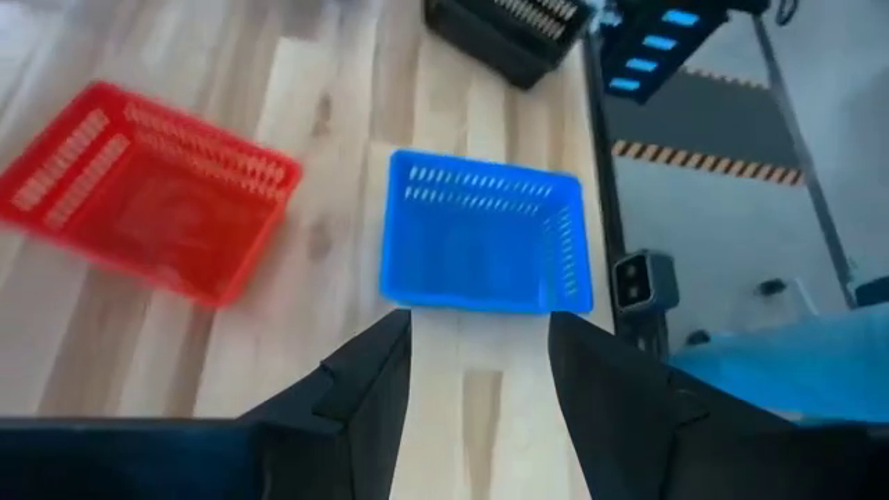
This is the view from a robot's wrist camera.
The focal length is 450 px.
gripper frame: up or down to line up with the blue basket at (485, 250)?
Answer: down
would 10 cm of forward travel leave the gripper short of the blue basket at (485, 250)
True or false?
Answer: true
